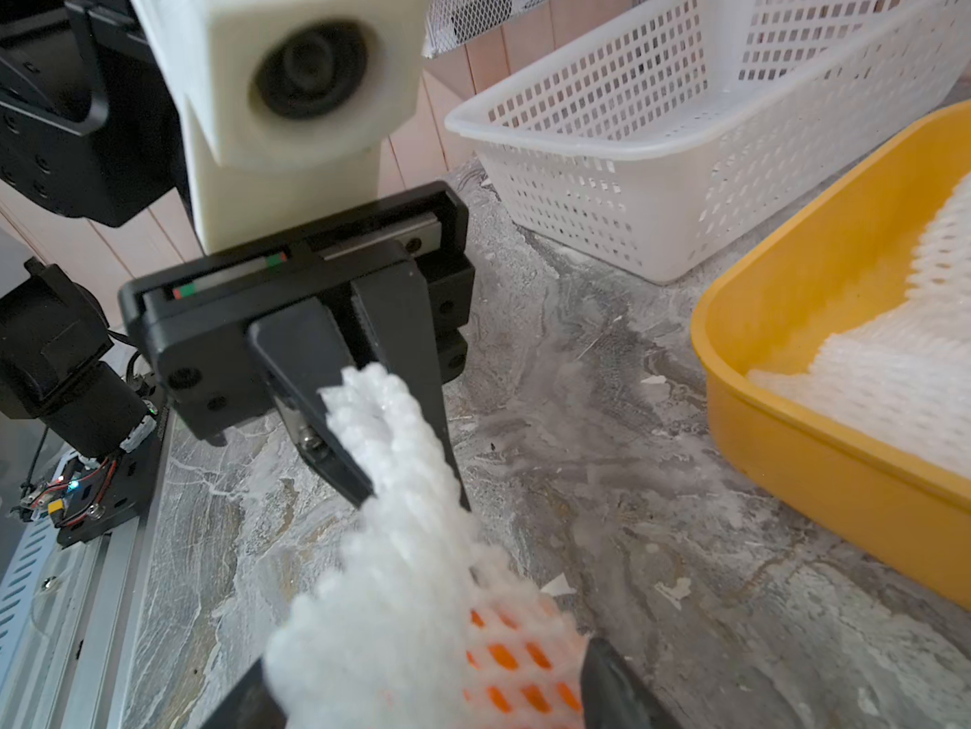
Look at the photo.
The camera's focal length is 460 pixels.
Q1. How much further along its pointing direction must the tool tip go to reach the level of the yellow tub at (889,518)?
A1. Approximately 5.6 centimetres

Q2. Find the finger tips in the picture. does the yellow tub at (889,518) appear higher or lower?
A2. Higher

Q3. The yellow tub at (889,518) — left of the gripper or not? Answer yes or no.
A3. No

